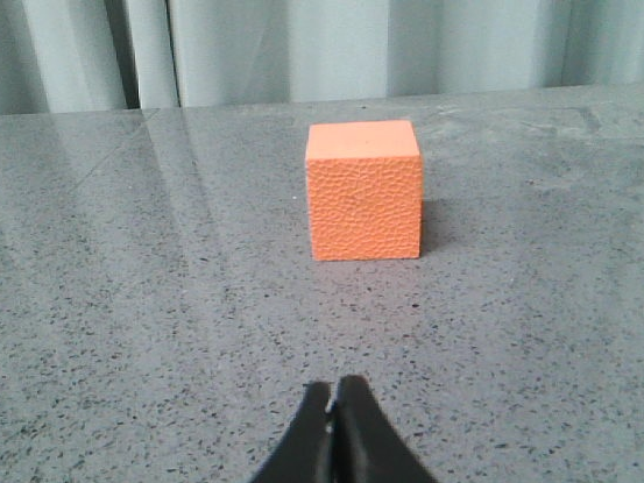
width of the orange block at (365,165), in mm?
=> 61 mm
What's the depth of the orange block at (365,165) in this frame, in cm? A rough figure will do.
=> 29 cm
